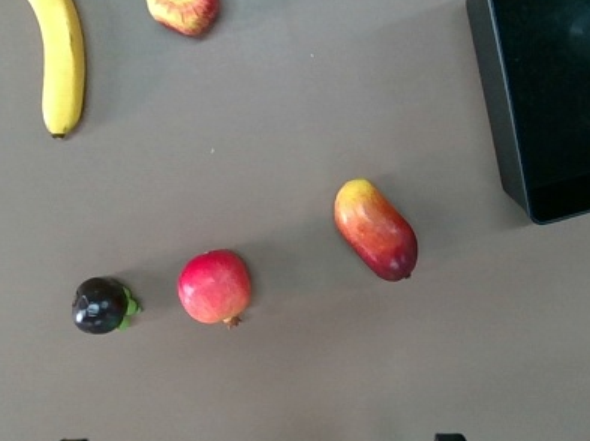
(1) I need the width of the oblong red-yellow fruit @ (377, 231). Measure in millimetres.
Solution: 62 millimeters
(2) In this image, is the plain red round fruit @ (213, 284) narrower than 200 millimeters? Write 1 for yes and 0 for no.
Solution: 1
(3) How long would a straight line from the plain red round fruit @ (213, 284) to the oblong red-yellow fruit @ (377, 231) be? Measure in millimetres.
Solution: 180 millimeters
